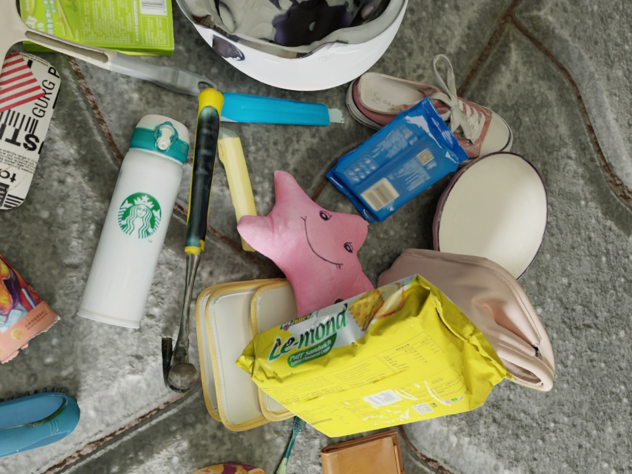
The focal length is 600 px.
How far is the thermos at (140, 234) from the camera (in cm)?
64.7
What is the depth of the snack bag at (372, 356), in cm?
61.5
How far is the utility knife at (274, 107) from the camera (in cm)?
73.3
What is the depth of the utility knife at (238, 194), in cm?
71.4
